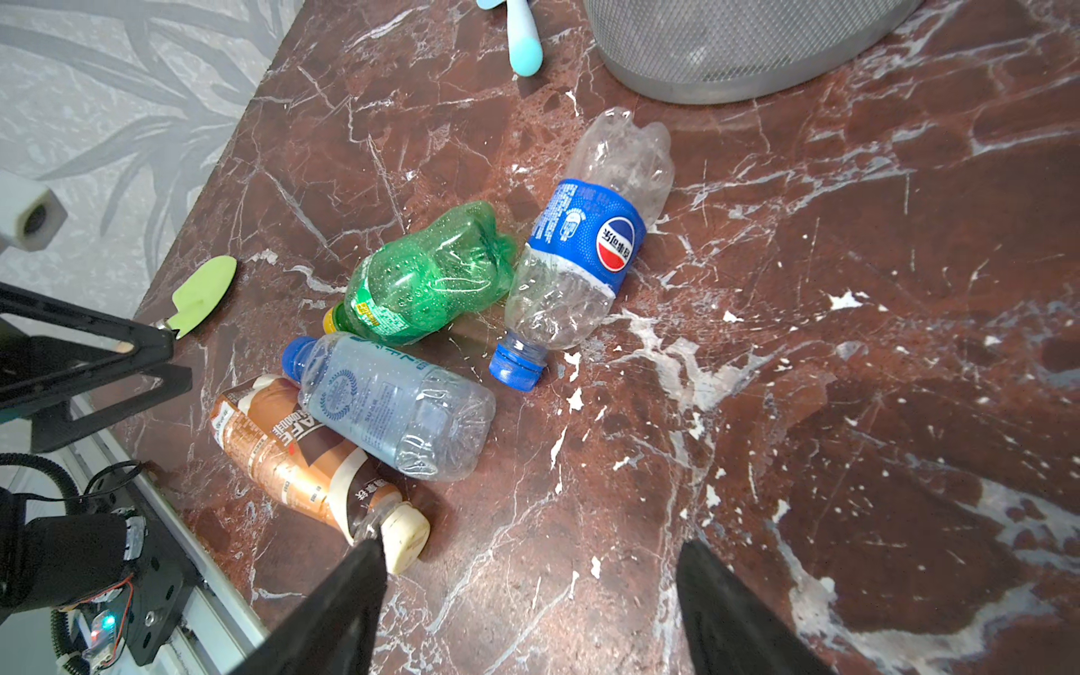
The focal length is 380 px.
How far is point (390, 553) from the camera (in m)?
0.21
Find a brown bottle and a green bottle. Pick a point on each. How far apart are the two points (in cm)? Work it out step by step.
Brown bottle: pixel (313, 469), depth ~ 22.8 cm
Green bottle: pixel (436, 275), depth ~ 22.0 cm
Gap across the image ~ 13.2 cm
Depth gap = 22.8 - 22.0 = 0.8 cm
Straight-line distance = sqrt(gap across the image**2 + depth gap**2) = sqrt(13.2**2 + 0.8**2) = 13.2 cm
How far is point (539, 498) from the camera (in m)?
0.22
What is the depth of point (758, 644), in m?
0.06
